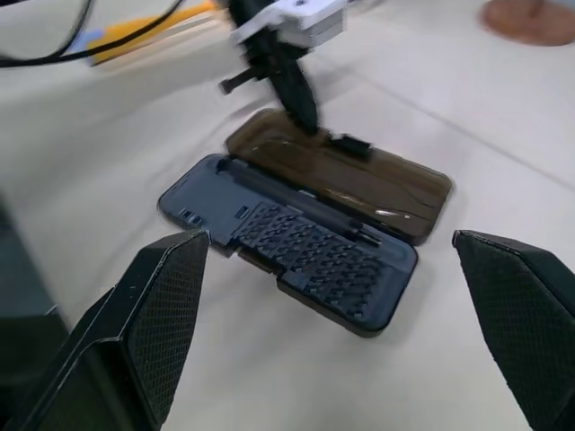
Seen from the camera, the spot at (510,329) lies at a depth of 7.6 centimetres.
Along the camera's viewing axis, the spot at (544,43) is 48.5 centimetres out.
The depth of the spot at (514,272) is 7.5 centimetres.
Between the spot at (561,345) and the spot at (222,250), the more distant from the lens is the spot at (222,250).
Comparing how far the spot at (275,118) and the spot at (132,393) are from the camera, the farther is the spot at (275,118).
